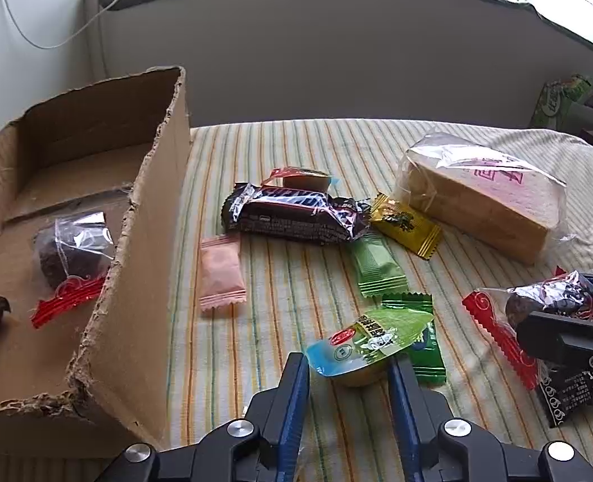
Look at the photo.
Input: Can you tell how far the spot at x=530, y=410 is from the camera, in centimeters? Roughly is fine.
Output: 11
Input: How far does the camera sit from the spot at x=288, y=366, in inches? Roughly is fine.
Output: 4
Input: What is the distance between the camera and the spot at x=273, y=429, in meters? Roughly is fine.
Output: 0.08
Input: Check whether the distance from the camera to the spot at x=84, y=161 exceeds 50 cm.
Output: no
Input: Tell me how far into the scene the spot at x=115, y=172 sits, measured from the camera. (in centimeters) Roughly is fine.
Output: 23
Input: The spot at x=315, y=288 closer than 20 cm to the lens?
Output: yes
